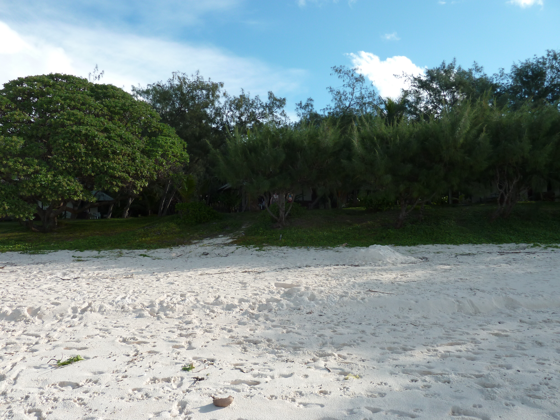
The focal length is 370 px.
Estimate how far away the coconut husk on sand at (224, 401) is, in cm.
312.3
